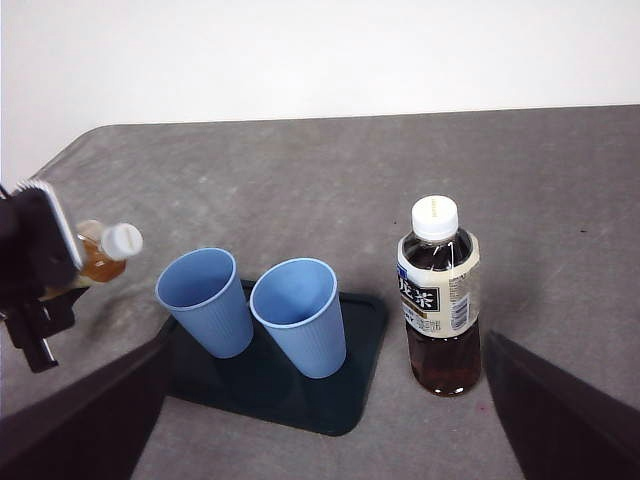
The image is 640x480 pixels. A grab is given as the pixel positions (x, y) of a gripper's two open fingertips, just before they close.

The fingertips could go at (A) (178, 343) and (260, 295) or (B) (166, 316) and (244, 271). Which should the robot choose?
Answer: B

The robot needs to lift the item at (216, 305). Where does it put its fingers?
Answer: [[166, 317], [243, 270]]

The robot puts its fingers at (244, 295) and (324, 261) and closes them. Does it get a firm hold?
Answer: No

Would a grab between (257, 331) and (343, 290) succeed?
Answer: Yes

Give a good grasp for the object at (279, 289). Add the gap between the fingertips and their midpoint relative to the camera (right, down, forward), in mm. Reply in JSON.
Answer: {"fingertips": [[256, 327], [343, 289]], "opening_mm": 90, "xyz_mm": [-27, 67, 432]}

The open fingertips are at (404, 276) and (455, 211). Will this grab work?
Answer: Yes

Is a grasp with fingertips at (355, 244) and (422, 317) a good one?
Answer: No

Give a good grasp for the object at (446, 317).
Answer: [[381, 255], [497, 242]]

